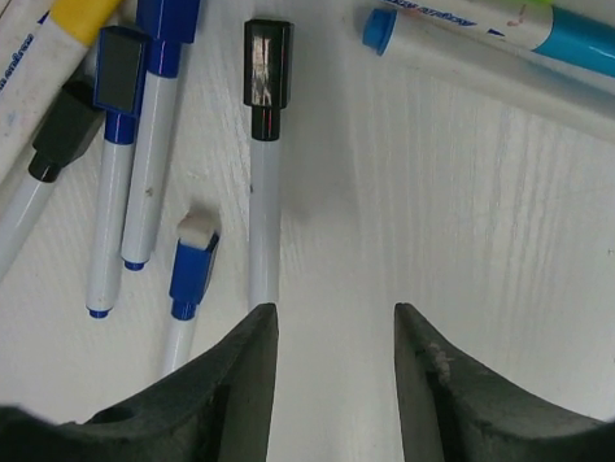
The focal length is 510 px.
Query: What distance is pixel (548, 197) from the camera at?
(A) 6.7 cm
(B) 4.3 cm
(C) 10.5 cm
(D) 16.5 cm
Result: (D) 16.5 cm
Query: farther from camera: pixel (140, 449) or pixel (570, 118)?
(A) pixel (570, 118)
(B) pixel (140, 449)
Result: (A) pixel (570, 118)
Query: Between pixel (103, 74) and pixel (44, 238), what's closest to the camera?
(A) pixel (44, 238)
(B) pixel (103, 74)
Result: (B) pixel (103, 74)
